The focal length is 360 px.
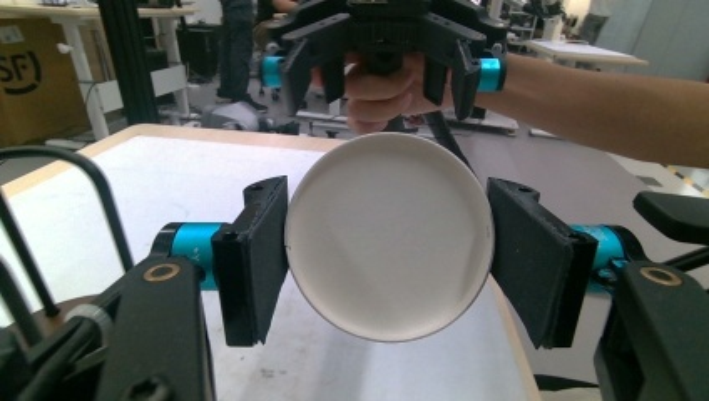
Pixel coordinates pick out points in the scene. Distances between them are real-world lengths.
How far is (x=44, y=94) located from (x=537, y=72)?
256.3 cm

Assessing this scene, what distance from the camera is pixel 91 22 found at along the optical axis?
1.917 metres

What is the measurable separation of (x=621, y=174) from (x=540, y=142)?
679mm

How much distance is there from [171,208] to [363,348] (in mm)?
270

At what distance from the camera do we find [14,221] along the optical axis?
8.26 inches

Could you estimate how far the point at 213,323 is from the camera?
262mm

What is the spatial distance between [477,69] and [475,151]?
8.915 ft

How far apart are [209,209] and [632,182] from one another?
2.795m

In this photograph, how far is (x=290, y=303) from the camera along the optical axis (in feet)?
0.928

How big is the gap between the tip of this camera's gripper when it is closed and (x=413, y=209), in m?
0.026

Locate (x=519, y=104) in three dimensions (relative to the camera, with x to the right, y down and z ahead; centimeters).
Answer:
(14.4, -8.5, 31.7)

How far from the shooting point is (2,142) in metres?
1.904

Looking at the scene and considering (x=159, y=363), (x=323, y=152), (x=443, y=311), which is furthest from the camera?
(x=323, y=152)

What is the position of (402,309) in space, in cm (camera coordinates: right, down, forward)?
(1.2, 2.7, 9.1)

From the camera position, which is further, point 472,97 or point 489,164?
point 489,164

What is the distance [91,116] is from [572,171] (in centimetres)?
293.1

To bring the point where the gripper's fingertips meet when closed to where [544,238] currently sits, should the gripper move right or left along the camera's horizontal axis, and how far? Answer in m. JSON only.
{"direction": "right", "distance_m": 0.025}

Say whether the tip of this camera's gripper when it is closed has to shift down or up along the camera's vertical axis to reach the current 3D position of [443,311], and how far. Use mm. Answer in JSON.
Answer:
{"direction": "down", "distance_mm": 20}

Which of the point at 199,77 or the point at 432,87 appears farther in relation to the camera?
the point at 199,77

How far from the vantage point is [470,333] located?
26.7 cm

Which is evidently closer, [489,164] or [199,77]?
[489,164]

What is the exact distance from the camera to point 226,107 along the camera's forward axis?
202.5 cm

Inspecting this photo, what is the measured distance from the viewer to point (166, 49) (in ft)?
7.967

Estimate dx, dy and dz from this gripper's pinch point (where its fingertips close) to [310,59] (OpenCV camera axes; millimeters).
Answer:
(-34, -84, 82)

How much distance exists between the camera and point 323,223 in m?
0.089

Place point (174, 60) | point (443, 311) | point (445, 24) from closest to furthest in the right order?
point (443, 311)
point (445, 24)
point (174, 60)

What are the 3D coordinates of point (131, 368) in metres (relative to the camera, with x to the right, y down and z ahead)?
(-0.029, 0.022, 0.047)
